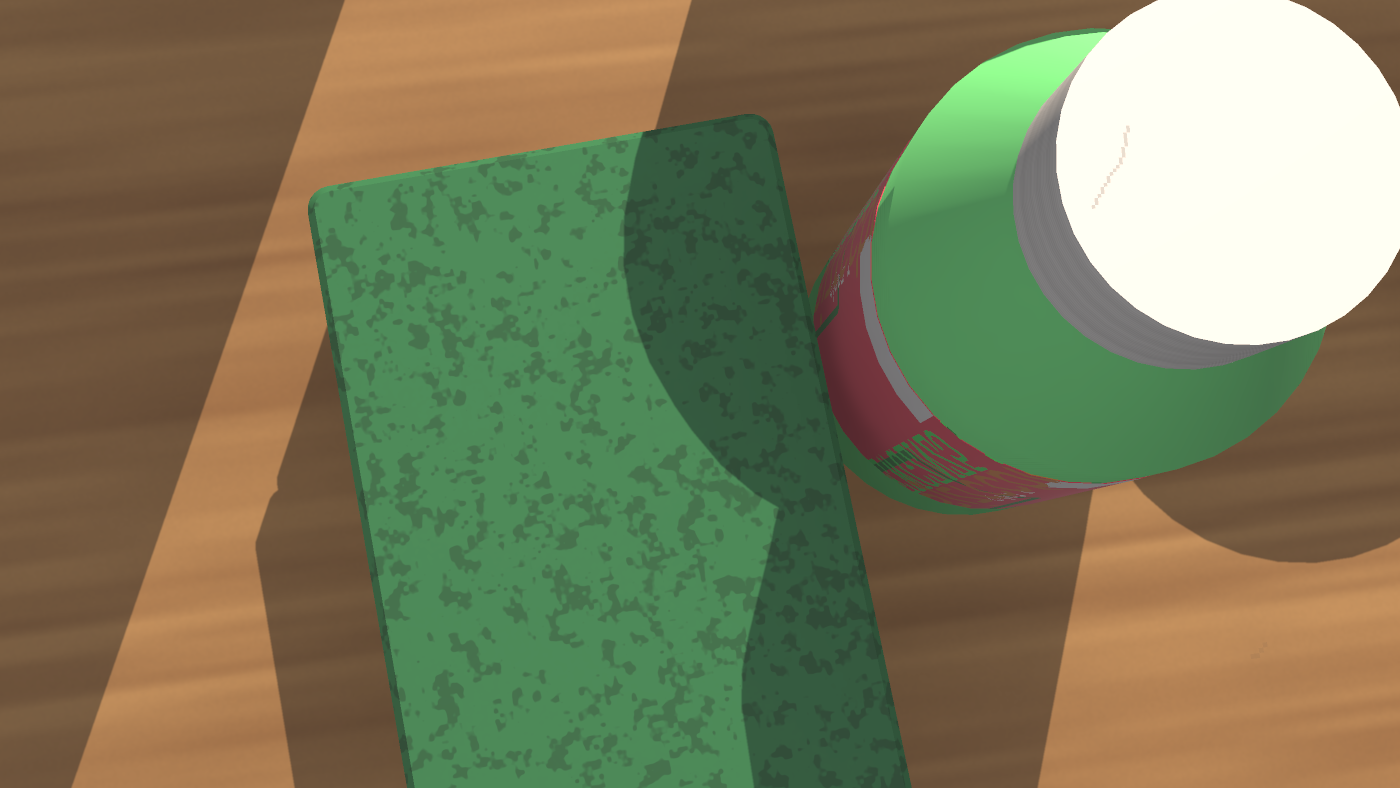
Check if the surface at (695, 377) is closer to camera than the bottle located at (1108, 254). True or false?
False
From where this photo was taken, how far away is the surface at (592, 571)?
Approximately 18.3 centimetres
Guess how far the surface at (774, 739) is from the lens.
Approximately 18.2 centimetres
what is distance between the surface at (665, 380) and the bottle located at (1108, 254)
Approximately 7.3 centimetres
